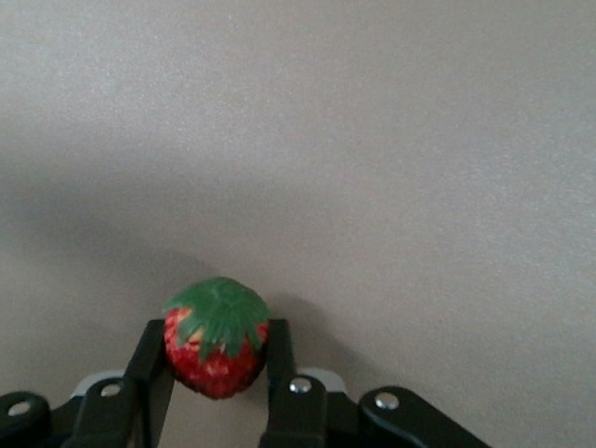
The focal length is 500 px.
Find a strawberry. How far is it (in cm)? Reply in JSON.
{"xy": [217, 317], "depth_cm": 13.6}
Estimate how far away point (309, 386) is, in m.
0.116
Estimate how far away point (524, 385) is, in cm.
15.7
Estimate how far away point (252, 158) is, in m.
0.182
